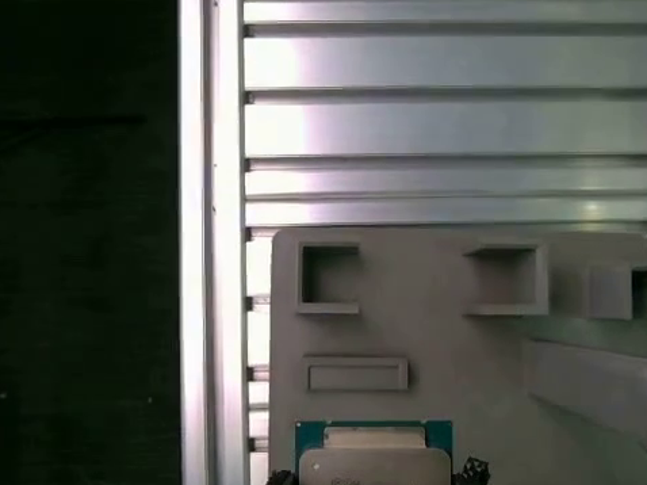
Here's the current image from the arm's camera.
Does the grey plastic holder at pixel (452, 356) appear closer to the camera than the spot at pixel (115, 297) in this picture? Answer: Yes.
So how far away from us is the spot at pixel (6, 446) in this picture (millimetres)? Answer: 1108 mm or so.
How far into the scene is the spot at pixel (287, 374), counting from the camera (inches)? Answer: Roughly 11.7 in.
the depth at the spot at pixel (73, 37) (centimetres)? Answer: Roughly 119.4 cm from the viewpoint.
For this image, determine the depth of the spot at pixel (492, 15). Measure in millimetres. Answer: About 323 mm from the camera.
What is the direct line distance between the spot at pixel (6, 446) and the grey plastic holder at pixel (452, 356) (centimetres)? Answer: My estimate is 115.7 cm.
